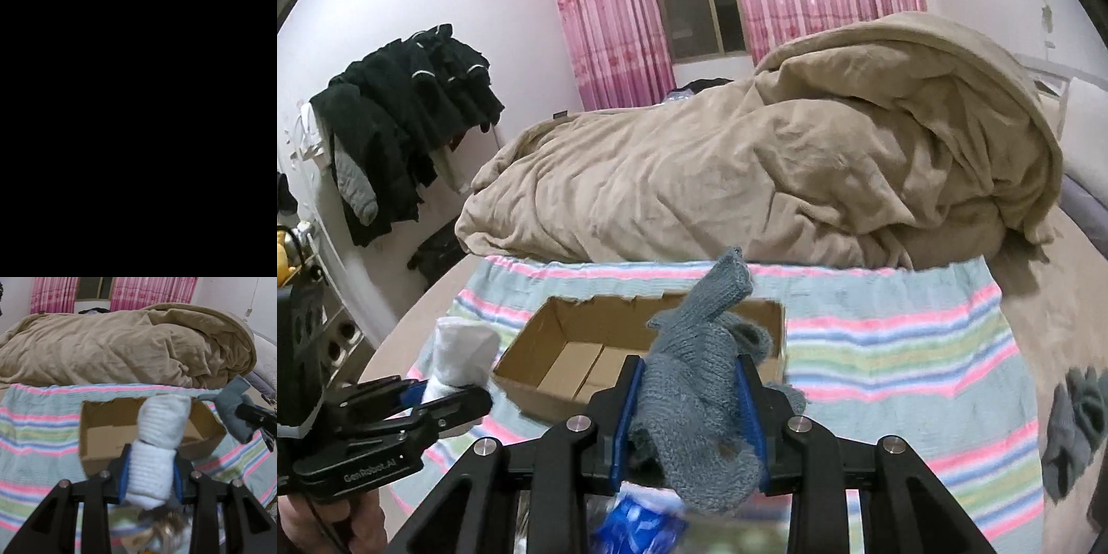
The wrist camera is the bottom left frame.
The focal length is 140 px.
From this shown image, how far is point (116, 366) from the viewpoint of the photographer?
0.38m

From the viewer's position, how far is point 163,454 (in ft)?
0.30

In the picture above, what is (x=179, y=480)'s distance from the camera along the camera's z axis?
0.242ft

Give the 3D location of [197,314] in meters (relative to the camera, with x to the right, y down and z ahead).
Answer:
(0.196, -0.351, 0.351)

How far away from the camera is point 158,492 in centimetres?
8.1

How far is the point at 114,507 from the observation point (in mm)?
169

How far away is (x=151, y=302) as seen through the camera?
1.90 m

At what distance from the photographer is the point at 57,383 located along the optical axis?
0.36 metres

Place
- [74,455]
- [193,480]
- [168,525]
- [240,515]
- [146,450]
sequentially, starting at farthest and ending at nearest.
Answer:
[74,455] > [168,525] > [146,450] > [193,480] > [240,515]

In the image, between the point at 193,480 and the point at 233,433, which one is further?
the point at 233,433

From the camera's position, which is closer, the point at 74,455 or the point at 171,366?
the point at 74,455

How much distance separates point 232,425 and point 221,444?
17.4 cm

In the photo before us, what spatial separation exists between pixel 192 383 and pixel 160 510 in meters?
0.43

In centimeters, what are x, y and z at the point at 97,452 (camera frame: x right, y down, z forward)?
(-7.5, 6.6, 23.6)

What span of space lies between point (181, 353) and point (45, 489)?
1.600ft

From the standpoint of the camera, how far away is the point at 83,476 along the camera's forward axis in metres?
0.20

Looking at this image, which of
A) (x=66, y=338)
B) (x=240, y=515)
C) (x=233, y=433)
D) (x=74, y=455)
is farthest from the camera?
(x=66, y=338)

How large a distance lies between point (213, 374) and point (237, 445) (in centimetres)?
29.9

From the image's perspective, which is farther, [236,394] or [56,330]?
[56,330]

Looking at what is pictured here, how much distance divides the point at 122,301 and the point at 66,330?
2.18 m

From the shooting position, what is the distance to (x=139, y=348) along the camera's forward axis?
36.3 centimetres

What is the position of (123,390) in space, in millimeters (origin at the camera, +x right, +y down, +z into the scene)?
(-39, -65, 361)

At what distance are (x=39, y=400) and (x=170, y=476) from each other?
0.34m
